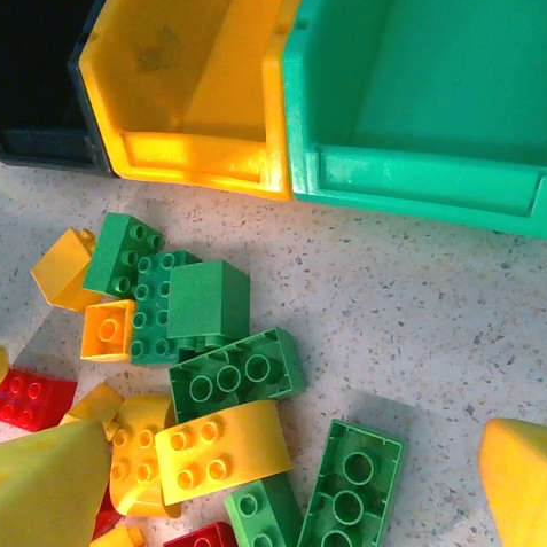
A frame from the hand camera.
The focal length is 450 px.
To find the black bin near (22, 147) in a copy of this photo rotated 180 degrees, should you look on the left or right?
Right.
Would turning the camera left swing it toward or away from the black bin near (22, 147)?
Toward.
